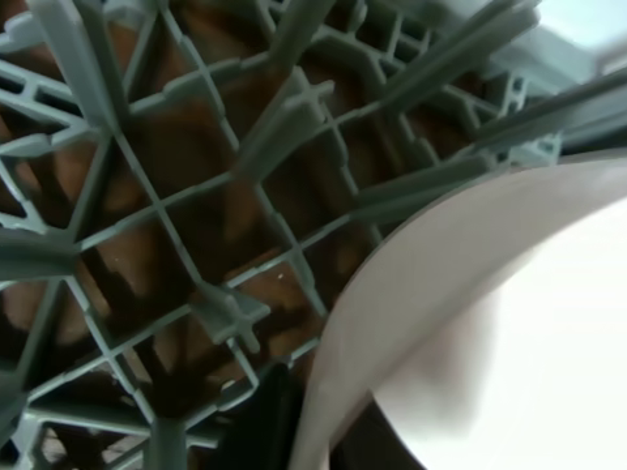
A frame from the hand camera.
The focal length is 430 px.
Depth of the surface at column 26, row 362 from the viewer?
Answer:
138 mm
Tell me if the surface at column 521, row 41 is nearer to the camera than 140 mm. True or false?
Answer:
False
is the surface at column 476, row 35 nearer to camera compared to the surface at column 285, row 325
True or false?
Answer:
True
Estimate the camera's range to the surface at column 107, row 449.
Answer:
147 mm
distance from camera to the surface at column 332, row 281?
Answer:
178 mm
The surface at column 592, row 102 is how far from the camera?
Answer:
148 mm
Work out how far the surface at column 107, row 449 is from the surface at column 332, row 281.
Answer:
103 mm
